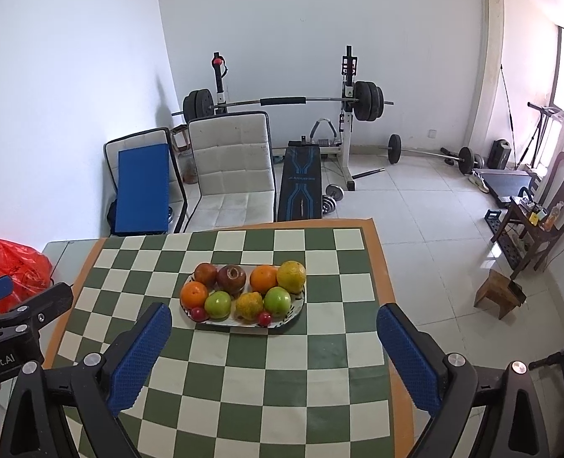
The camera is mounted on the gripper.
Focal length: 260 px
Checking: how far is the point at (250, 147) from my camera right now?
118.4 cm
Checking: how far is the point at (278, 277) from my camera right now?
52.0 cm
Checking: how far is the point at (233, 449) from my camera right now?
32.3 cm
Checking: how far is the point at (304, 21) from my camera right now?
156.9 cm
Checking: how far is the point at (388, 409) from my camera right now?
35.8 cm
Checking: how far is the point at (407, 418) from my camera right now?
33.8 cm
